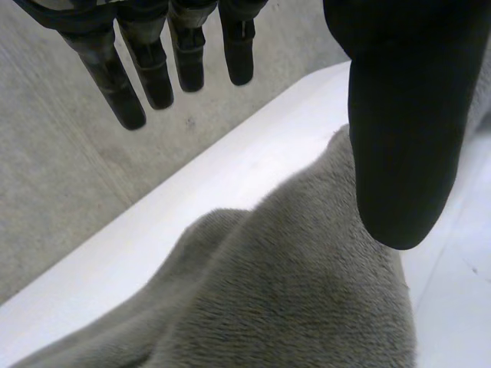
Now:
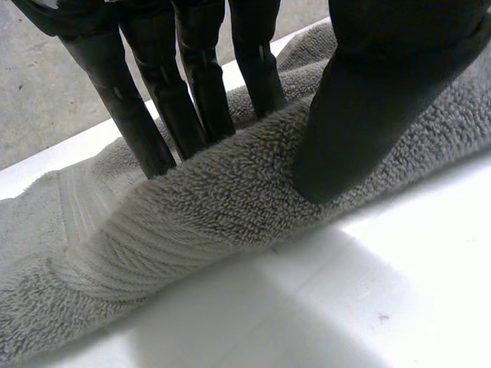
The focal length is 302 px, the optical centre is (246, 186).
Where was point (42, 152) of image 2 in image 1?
[11, 300]
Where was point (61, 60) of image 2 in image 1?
[24, 202]
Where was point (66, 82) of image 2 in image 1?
[31, 222]
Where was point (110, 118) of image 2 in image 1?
[80, 244]
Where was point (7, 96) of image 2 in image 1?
out of view
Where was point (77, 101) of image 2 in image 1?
[45, 237]
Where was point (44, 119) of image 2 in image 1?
[11, 264]
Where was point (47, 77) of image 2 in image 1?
[10, 223]
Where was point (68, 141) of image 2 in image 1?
[39, 281]
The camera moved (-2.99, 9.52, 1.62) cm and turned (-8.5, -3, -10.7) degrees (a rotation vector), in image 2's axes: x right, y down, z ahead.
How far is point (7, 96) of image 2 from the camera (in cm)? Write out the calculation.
In image 1: out of view, so can't triangulate
Depth by eye ≈ 46.5 cm
